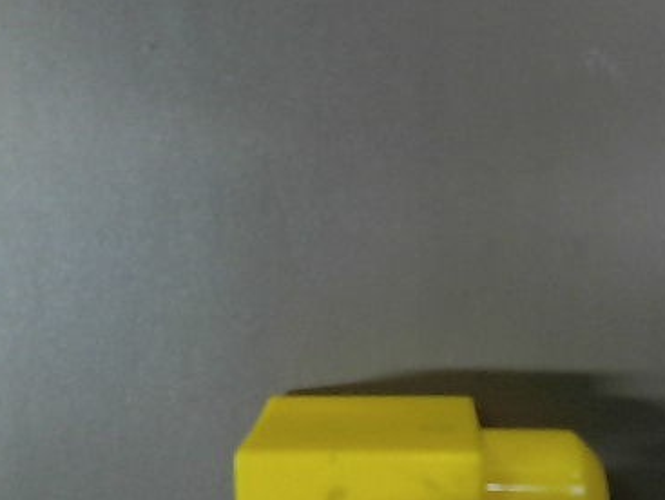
### Can you tell how far the spot at <207, 62> is from the camera? Use inches.
6.0

### Please determine how far apart the spot at <109, 397> and the spot at <357, 439> are. Use inches.
2.3

### What margin of depth does the spot at <87, 245> have over the spot at <357, 439>? Use inches.
1.3

### the depth at the spot at <87, 60>? Use inches.
6.2

### the depth at the spot at <109, 397>? Use inches.
6.4

### How far into the scene is the spot at <577, 471>, counting from the camera? Use inches.
5.1

